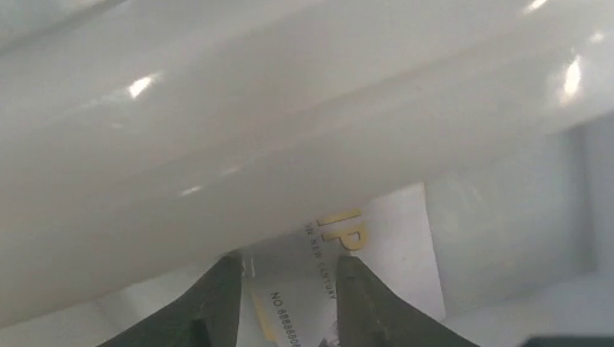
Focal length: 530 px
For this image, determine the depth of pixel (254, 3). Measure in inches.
Around 4.8 in.
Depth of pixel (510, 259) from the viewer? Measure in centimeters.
About 16.0 cm from the camera.
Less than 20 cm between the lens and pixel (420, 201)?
yes
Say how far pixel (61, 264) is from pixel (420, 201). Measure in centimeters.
Looks like 10.6 cm.
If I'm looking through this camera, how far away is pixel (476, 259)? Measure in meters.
I'd say 0.160 m.
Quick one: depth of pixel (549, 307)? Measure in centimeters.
Looks like 17.0 cm.
